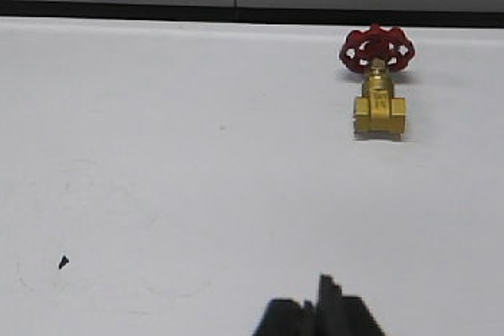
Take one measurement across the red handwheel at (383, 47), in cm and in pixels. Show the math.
Physical size ≈ 5.0 cm
Edges: (340, 50), (412, 46)
Size in the image = sqrt((412 - 340)^2 + (50 - 46)^2) = 72 px
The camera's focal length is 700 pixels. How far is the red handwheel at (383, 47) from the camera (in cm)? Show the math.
Distance = focal length * physical size / size in the image = 700 * 5.0 / 72 = 48.6 cm
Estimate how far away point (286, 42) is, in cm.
53.9
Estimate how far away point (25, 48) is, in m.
0.527
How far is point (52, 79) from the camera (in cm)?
50.6
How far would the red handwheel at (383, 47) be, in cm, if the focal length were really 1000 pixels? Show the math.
Distance = focal length * physical size / size in the image = 1000 * 5.0 / 72 = 69.4 cm
